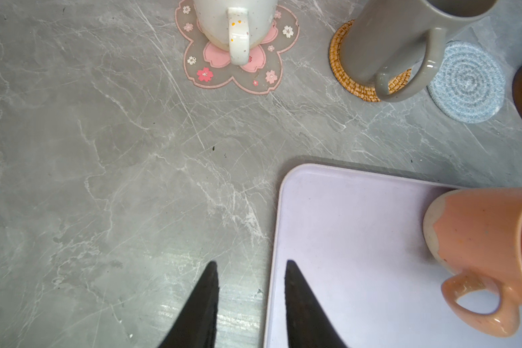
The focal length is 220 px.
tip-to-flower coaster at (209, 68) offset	1.8 inches to the left / 1.8 inches up / 8.6 inches forward.
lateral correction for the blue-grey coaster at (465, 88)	10.9 inches to the right.
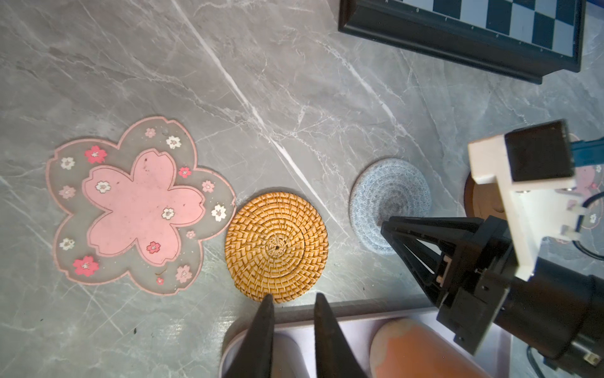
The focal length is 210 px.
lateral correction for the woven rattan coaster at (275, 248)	0.7 inches to the left.
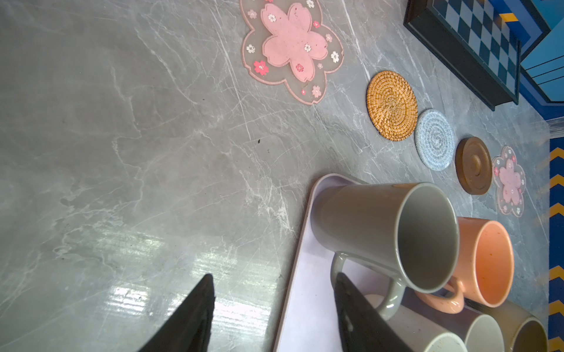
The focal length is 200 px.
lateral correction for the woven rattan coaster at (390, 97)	7.5 inches to the right.
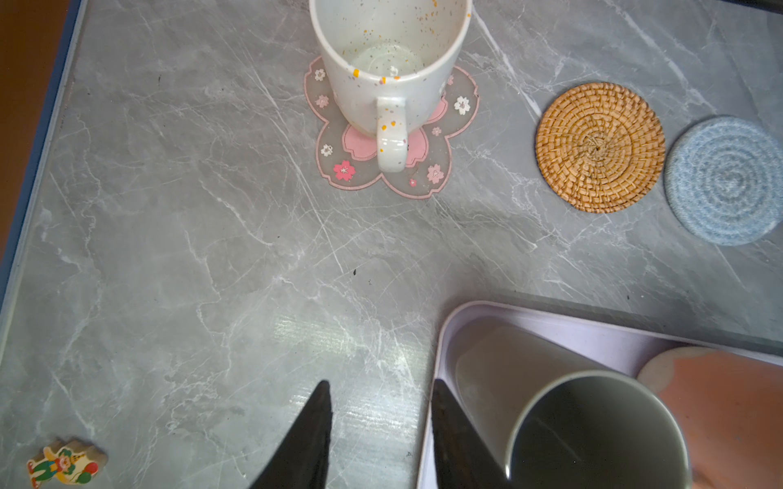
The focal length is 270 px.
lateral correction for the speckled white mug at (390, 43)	0.4 inches to the right.
